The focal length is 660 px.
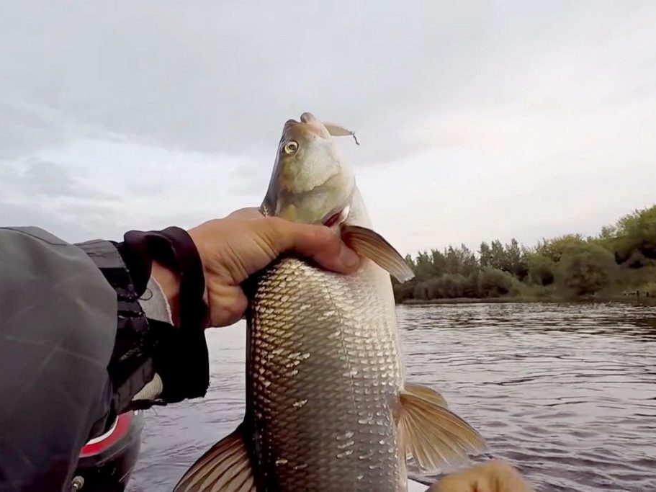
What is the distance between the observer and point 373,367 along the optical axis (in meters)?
2.33

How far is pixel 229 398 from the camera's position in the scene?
1372cm

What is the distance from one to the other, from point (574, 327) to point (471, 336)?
397 cm

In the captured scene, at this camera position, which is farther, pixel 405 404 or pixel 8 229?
pixel 405 404

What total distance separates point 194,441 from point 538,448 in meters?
5.05

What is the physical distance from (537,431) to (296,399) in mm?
8116

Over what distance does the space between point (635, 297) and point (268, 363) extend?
47157 millimetres

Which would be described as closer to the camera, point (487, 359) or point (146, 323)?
point (146, 323)

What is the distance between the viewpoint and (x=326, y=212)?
2.65 metres

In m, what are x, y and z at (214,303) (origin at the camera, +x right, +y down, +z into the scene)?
(-0.45, 0.23, 2.62)

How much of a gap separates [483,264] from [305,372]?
214 ft

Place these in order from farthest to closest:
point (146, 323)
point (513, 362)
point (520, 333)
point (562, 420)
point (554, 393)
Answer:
point (520, 333) > point (513, 362) > point (554, 393) > point (562, 420) > point (146, 323)

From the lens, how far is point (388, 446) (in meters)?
2.28

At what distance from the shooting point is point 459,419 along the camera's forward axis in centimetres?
238

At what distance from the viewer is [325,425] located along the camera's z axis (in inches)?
88.2

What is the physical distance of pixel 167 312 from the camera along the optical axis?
7.22 feet

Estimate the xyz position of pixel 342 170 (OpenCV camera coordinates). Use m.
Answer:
(0.06, -0.30, 2.63)

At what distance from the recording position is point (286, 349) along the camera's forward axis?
7.67ft

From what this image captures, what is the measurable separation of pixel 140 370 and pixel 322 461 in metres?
0.68

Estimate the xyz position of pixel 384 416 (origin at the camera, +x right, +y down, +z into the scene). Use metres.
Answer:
(0.20, 0.59, 2.30)

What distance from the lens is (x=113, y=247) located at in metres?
2.15

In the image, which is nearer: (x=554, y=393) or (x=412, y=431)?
(x=412, y=431)

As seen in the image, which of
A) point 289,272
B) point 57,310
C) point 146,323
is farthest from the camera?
point 289,272
